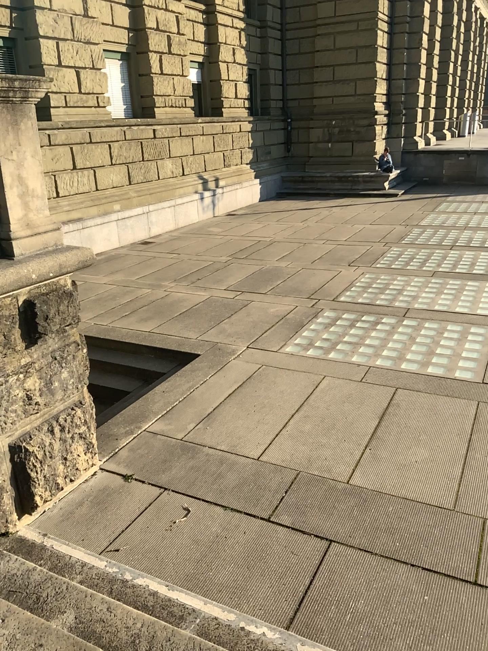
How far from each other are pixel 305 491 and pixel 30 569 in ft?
6.16

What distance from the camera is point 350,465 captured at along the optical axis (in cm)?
415

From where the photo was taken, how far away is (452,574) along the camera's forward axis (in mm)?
3133

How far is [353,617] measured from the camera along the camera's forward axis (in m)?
2.90

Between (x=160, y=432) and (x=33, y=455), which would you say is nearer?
(x=33, y=455)

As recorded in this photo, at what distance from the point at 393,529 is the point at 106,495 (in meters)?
2.04

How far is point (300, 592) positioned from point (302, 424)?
1.79 metres

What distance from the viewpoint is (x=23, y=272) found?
3316 mm

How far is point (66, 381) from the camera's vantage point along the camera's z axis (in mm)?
3814

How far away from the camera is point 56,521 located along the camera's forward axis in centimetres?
366

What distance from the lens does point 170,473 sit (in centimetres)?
421

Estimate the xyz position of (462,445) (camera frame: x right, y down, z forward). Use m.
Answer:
(1.74, 1.01, 4.29)

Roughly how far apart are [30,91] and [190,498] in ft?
9.53

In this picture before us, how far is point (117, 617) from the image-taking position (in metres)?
2.63

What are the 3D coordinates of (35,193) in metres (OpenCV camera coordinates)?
(-1.34, -0.81, 3.49)

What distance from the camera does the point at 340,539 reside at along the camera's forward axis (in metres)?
3.46

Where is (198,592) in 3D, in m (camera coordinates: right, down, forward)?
(-0.26, 1.57, 3.09)

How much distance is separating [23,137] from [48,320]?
1.15 m

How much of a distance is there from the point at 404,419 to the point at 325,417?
2.22 ft
